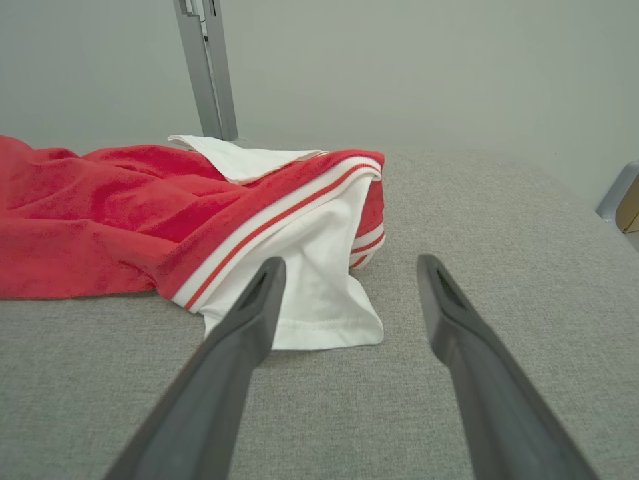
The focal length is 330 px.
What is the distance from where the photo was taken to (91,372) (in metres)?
0.189

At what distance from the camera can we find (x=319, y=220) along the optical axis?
0.638 ft

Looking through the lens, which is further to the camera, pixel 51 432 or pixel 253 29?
pixel 253 29

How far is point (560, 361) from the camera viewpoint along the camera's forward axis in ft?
0.664

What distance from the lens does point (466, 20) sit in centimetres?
56.5

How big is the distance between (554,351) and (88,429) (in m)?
0.279

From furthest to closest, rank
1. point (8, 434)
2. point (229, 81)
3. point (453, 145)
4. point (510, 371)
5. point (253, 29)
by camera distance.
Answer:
point (453, 145)
point (229, 81)
point (253, 29)
point (8, 434)
point (510, 371)

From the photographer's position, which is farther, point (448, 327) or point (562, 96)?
point (562, 96)

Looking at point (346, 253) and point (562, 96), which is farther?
point (562, 96)

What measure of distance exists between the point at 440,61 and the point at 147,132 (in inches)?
24.40

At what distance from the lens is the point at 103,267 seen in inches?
8.87

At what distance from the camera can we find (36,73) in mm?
640

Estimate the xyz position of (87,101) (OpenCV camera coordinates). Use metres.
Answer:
(-0.473, -0.282, 0.677)

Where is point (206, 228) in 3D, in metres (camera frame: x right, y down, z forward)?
(-0.068, -0.007, 0.203)

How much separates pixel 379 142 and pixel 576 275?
1.712ft

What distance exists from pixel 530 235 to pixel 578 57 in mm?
554

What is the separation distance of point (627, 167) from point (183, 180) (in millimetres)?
988

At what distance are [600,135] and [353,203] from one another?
82.6 centimetres

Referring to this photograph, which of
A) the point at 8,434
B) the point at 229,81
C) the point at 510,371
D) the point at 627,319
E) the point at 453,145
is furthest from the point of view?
the point at 453,145

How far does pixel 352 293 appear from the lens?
20.3 centimetres

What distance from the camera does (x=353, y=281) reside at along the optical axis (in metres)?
0.213

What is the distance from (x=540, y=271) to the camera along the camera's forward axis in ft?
0.857

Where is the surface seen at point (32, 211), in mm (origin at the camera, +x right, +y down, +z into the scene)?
(-212, -21, 246)
